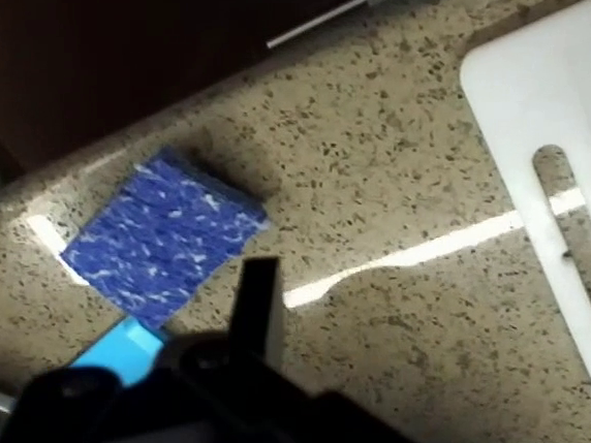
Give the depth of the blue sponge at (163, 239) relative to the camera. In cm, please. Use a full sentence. The blue sponge at (163, 239) appears at a camera distance of 40.2 cm.
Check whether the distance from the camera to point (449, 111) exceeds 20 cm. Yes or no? Yes.
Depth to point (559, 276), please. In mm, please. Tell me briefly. The camera sees point (559, 276) at a depth of 395 mm.
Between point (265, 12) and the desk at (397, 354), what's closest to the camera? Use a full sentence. The nearer to the camera, of point (265, 12) and the desk at (397, 354), is the desk at (397, 354).
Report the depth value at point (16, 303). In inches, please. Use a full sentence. In this image, the depth of point (16, 303) is roughly 18.5 in.
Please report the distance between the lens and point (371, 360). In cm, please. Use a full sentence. From the viewpoint of this photo, point (371, 360) is 45.2 cm away.
